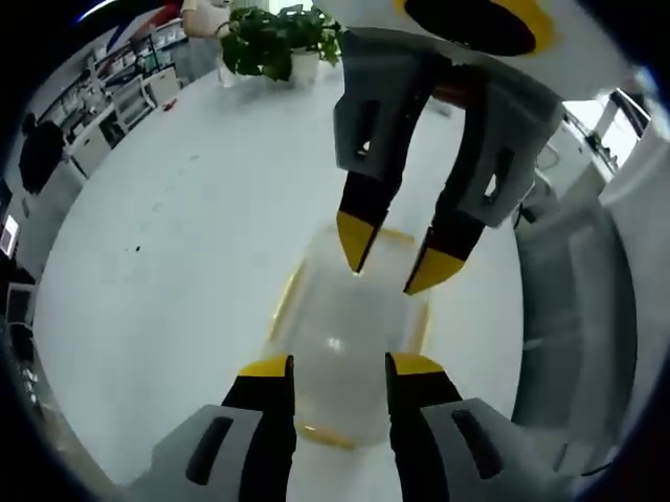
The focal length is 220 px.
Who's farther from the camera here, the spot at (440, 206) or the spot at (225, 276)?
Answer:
the spot at (225, 276)
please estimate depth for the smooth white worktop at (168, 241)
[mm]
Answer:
roughly 258 mm
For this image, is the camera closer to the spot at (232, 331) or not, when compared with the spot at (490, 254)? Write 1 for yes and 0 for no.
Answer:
1
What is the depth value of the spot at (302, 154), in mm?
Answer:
roughly 346 mm
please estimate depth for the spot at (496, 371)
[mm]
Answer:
roughly 196 mm
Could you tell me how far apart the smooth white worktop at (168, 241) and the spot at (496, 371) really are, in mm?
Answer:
roughly 484 mm
